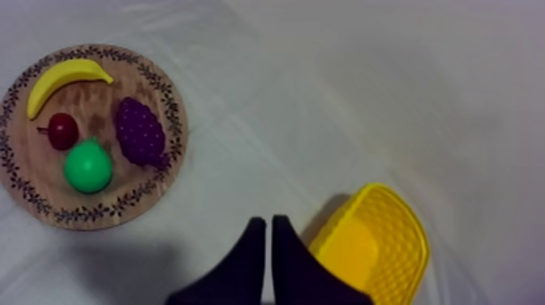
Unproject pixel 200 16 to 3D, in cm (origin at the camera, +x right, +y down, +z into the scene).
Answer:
(-16.1, -27.2, 57.3)

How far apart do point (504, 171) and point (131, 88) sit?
68.2 cm

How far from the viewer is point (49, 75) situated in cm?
35.7

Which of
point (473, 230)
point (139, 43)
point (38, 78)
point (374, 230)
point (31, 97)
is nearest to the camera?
point (31, 97)

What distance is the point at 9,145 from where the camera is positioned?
0.315 metres

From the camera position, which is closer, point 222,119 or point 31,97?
point 31,97

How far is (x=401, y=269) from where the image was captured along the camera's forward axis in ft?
1.575

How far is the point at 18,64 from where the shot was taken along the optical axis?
0.360 meters

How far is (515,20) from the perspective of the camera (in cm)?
37.3

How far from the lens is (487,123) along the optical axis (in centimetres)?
48.3

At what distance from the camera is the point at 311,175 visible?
0.542 meters

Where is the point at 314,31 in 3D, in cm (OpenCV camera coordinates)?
(6.3, -23.5, 57.5)

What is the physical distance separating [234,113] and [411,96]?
321mm

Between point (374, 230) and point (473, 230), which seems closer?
point (374, 230)

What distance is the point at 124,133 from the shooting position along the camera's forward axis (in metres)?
0.374

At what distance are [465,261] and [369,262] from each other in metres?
0.330

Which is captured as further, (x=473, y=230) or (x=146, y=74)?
(x=473, y=230)

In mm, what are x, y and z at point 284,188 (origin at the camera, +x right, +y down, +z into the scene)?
(4, 57, 506)

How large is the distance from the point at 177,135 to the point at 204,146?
0.047 meters

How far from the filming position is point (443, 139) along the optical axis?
548 millimetres

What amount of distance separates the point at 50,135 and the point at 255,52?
0.408m

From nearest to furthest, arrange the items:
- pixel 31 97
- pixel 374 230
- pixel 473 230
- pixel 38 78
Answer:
pixel 31 97, pixel 38 78, pixel 374 230, pixel 473 230

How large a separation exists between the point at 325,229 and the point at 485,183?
37.1 centimetres
